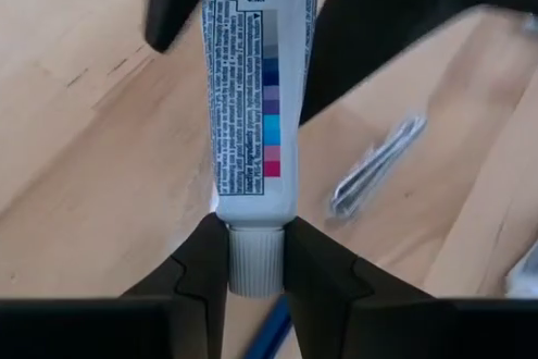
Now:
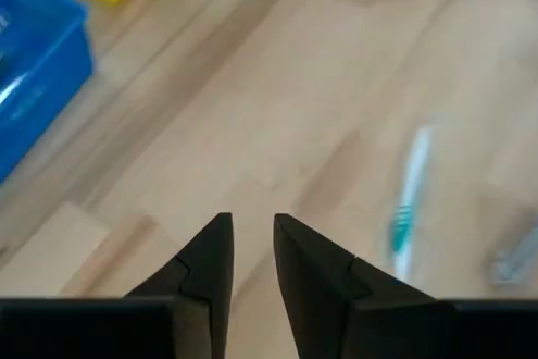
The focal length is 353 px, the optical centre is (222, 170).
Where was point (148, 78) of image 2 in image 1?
out of view
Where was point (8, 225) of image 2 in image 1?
out of view
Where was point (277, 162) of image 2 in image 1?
[80, 50]
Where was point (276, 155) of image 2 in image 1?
[80, 40]
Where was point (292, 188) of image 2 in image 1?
[96, 87]
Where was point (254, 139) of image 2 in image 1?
[52, 16]
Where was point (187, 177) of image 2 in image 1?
out of view
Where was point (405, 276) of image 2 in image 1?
[228, 209]
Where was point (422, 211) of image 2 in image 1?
hidden
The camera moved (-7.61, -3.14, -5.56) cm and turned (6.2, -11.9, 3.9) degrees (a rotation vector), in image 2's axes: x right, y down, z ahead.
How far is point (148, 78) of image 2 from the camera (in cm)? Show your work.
In image 1: out of view, so can't triangulate
Estimated depth ~ 27.9 cm
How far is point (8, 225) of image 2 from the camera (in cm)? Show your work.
In image 1: out of view, so can't triangulate
Estimated depth ~ 24.5 cm
